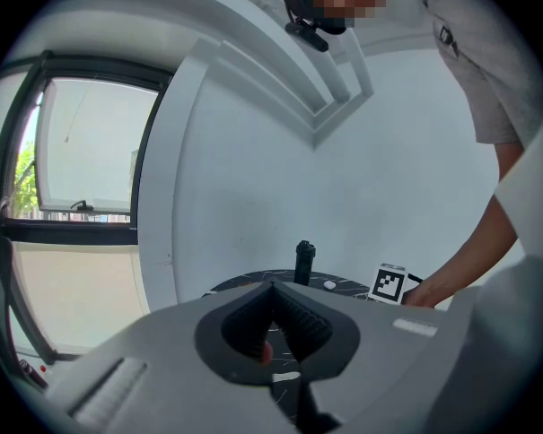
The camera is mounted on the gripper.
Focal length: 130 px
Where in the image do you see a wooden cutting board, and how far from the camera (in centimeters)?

This photo doesn't show any wooden cutting board.

Say how far the point at x=306, y=330 is from the black bottle seen at x=302, y=261. Answer in a sentence.

The black bottle seen at x=302, y=261 lies at a distance from the point at x=306, y=330 of about 54.5cm.

